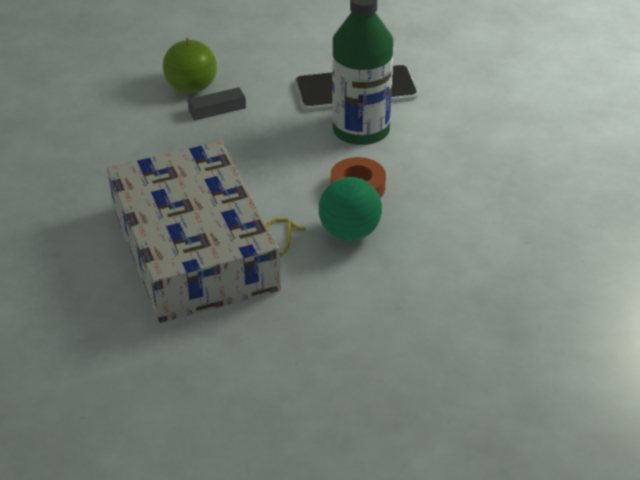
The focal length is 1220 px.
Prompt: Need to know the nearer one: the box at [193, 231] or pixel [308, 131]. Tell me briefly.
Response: The box at [193, 231], it seems.

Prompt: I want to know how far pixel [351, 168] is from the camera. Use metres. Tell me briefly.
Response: It's roughly 1.35 meters from the lens.

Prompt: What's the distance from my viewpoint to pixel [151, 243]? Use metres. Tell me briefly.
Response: Close to 1.20 meters.

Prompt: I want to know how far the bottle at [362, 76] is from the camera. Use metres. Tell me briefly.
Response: I'd say 1.35 meters.

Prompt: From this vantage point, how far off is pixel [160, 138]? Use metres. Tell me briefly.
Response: Around 1.42 meters.

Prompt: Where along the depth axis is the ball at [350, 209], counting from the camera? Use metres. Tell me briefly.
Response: Depth: 1.24 meters.

